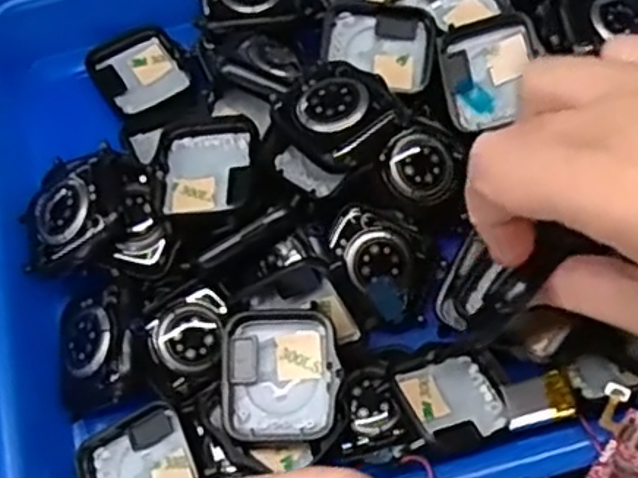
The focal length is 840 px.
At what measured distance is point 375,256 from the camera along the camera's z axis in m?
0.29

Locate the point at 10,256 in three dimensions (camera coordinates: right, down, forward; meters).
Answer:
(-0.110, 0.006, 0.299)

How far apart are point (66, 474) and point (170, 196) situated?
0.10m

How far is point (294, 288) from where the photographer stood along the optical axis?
11.04 inches

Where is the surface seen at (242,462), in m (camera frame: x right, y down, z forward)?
(-0.024, 0.069, 0.259)

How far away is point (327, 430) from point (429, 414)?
35mm

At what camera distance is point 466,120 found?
31.4 cm

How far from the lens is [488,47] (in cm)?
32.0

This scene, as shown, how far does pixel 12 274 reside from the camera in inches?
11.63

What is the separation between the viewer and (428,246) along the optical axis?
297mm

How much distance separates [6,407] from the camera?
27.0 cm

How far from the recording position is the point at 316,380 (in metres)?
0.27

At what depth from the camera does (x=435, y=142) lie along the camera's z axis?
308mm

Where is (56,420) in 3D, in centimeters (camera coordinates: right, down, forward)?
(-8.8, 6.1, 28.1)
